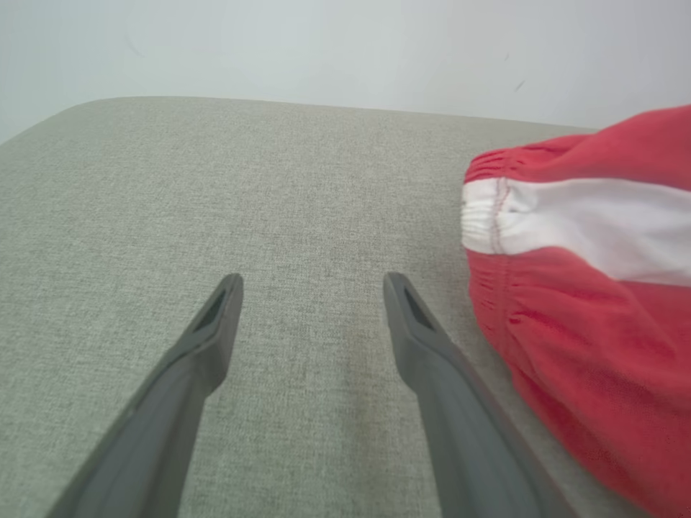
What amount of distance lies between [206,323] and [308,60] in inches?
20.86

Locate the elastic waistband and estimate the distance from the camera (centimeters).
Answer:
[489,216], 12.4 centimeters

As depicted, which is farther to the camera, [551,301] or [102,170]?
[102,170]

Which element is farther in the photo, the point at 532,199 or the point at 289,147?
the point at 289,147

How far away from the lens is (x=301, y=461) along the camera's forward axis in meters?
0.123

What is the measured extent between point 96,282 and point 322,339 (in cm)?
11.9

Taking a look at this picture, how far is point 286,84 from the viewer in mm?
535

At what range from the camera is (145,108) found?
0.342 metres

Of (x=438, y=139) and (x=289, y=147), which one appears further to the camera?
(x=438, y=139)

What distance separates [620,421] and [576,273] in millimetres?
48

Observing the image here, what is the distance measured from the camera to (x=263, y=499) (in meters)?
0.115

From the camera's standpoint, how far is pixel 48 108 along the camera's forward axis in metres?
0.545

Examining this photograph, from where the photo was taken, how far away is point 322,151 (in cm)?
27.8

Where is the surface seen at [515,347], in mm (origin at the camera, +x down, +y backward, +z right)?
(32, -130, 61)

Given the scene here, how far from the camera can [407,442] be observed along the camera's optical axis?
13.1cm

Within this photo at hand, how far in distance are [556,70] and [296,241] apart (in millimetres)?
536

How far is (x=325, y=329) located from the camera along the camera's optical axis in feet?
0.521

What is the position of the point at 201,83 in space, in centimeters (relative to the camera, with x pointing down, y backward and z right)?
(-27.5, -53.2, -22.4)
